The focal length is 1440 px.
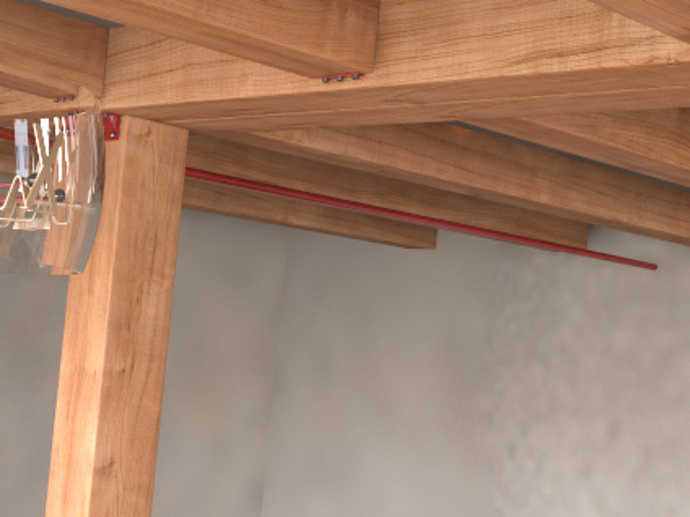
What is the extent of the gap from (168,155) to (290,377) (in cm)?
651

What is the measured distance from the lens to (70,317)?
585 cm

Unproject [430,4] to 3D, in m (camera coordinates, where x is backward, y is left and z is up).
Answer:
(-4.43, -0.26, 0.77)

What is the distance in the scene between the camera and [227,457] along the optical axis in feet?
39.4

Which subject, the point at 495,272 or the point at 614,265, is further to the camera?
the point at 495,272

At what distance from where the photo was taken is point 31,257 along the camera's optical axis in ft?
6.12

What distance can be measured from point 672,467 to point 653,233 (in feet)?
6.12

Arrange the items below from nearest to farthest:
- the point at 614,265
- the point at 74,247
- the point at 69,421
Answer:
1. the point at 74,247
2. the point at 69,421
3. the point at 614,265

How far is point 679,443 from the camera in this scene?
9.31 metres

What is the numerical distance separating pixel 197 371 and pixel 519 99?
301 inches

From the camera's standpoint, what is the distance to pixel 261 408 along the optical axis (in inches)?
483

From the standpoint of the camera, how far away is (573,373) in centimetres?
1003

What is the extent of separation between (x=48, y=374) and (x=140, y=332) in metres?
5.34

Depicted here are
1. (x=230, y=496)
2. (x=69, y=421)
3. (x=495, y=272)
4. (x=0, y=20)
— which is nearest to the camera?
(x=0, y=20)

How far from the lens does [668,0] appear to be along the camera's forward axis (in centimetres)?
331

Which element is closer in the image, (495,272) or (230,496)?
(495,272)

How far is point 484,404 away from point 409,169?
13.7ft

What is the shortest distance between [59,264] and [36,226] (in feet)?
0.29

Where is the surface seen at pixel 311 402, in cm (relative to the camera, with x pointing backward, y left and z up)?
(-1198, 27, -119)

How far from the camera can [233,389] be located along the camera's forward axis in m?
12.1

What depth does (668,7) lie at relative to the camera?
11.1 ft

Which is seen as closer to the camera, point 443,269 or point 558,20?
point 558,20

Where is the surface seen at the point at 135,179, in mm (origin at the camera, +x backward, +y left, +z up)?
(-5749, 799, 301)
